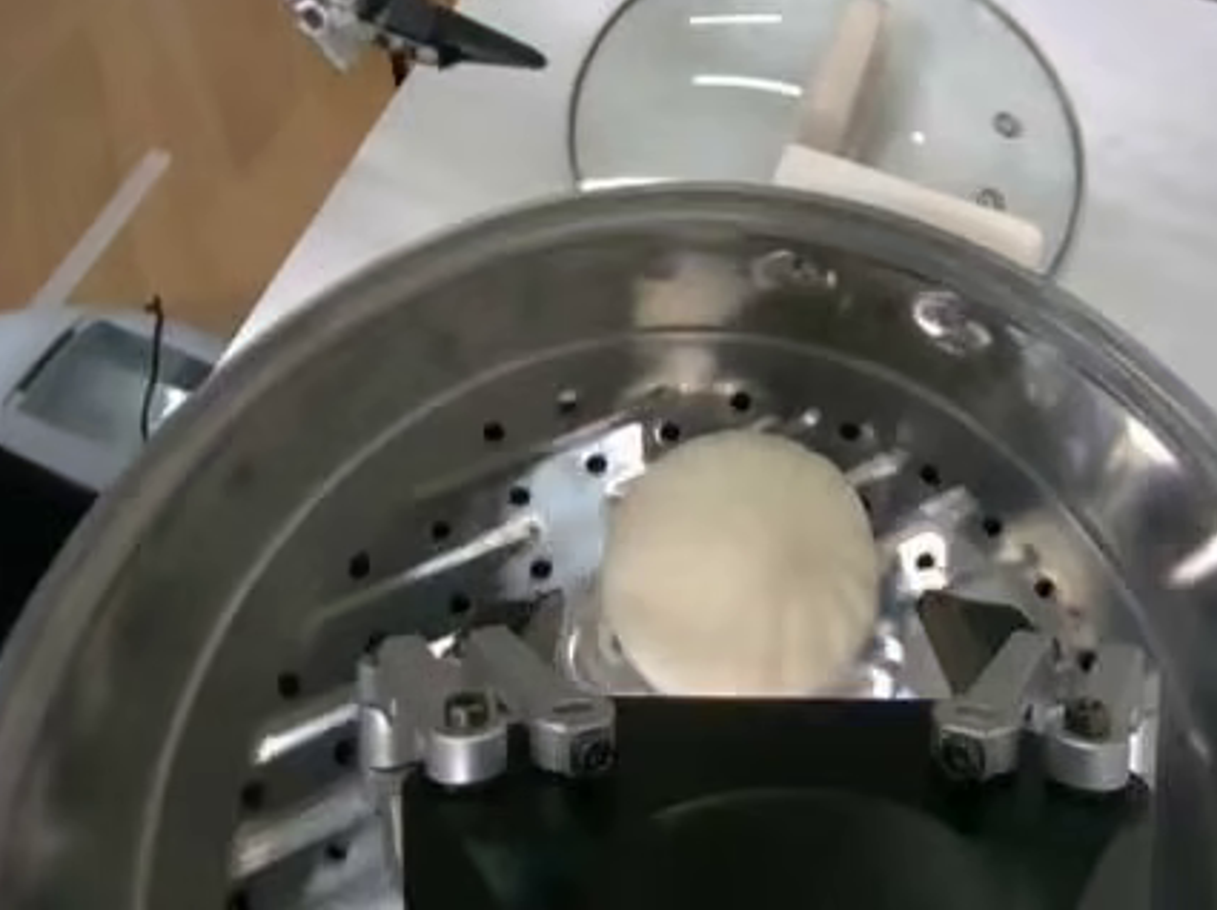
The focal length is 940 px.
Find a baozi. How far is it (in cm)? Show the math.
Location: (737, 559)
Edges: (602, 562), (880, 562)
Span in the image = 880 - 602 = 278 px
Actual span ≈ 7.4 cm
Distance = focal length × actual span / span in the image = 940 × 7.4 / 278 = 25.0 cm
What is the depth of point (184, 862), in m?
0.236
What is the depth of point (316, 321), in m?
0.224
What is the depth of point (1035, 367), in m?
0.252
